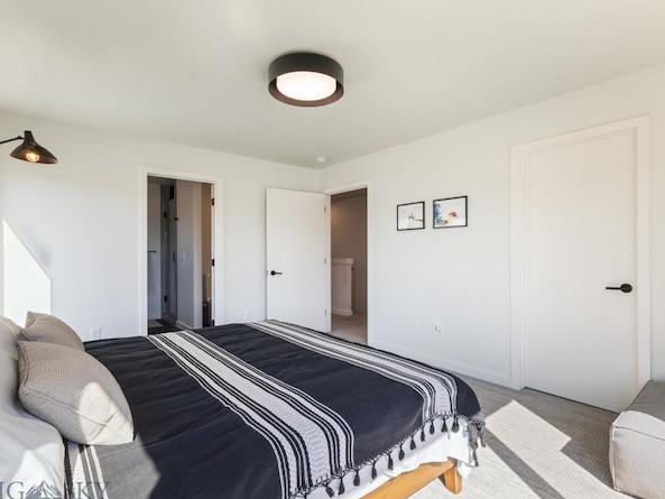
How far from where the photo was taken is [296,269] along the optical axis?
4.78m

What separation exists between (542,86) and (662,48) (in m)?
0.65

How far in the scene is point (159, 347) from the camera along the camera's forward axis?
6.96 ft

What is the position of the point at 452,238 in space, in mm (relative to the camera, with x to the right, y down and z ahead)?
(1199, -113, 3503)

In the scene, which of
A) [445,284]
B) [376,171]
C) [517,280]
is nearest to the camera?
[517,280]

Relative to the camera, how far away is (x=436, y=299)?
12.0ft

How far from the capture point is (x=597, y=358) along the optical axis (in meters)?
2.64

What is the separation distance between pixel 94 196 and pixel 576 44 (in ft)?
13.3

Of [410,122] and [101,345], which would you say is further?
[410,122]

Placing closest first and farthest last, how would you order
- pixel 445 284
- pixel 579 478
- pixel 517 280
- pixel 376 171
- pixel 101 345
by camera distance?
pixel 579 478
pixel 101 345
pixel 517 280
pixel 445 284
pixel 376 171

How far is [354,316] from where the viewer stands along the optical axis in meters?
6.48

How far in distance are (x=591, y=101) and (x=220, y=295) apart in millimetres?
3981

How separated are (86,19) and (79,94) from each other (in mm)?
1083

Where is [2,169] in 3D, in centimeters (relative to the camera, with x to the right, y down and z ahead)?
(-282, -68, 301)

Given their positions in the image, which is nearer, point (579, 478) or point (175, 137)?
point (579, 478)

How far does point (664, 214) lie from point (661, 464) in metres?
1.54

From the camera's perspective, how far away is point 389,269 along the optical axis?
415 centimetres

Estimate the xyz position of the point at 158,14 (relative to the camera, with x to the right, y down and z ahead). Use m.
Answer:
(-0.89, -1.20, 1.80)

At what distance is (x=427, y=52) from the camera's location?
2145 millimetres

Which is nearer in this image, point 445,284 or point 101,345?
point 101,345

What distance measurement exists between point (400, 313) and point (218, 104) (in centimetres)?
282

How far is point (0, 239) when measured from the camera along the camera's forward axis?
297cm

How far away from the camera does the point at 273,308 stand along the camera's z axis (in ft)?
14.9
